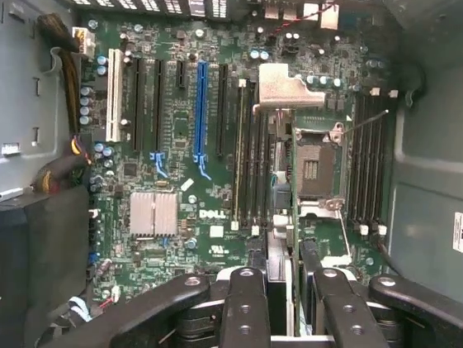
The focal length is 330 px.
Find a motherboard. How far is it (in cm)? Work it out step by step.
Pixel: (202, 169)
Opposite edges: (93, 158), (353, 160)
Size in the image = sqrt((353 - 93)**2 + (160 - 158)**2) = 260 px
Physical size ~ 26.0 cm
Distance from the camera = focal length * physical size / size in the image = 330 * 26.0 / 260 = 33.0 cm
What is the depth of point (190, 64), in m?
0.32
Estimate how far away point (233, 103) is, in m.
0.32
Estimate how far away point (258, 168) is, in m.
0.33
